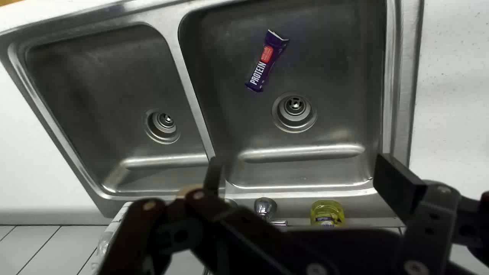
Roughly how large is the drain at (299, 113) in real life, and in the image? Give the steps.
Actual size ≈ 10.7 cm
Opposite edges: (272, 113), (316, 113)
Apparent size = 316 - 272 = 44 px
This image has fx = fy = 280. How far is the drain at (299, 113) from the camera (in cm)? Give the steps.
Depth = focal length * actual size / apparent size = 280 * 10.7 / 44 = 68.1 cm
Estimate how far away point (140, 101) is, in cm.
76.2
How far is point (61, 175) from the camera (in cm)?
81.0
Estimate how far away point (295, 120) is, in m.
0.697
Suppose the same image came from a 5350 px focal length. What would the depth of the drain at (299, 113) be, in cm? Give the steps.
Depth = focal length * actual size / apparent size = 5350 * 10.7 / 44 = 1301.0 cm
